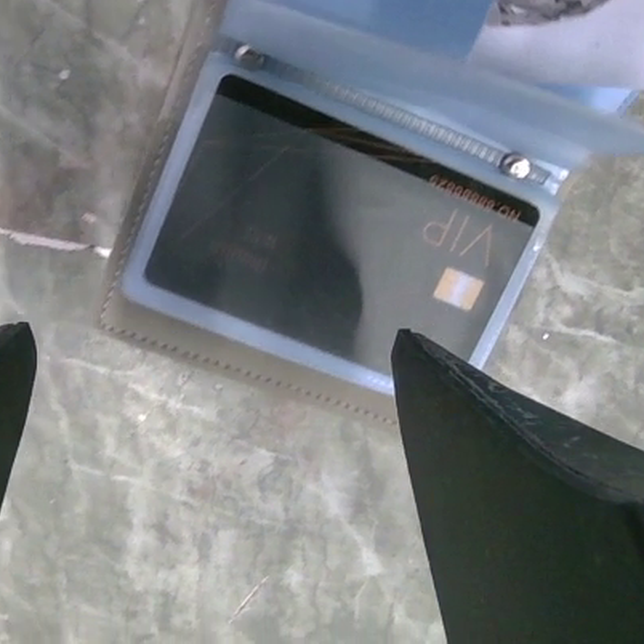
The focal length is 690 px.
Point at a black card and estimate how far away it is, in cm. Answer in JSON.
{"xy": [334, 239], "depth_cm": 16.9}
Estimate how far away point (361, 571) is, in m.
0.214
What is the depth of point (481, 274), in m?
0.172
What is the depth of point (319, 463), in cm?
20.3
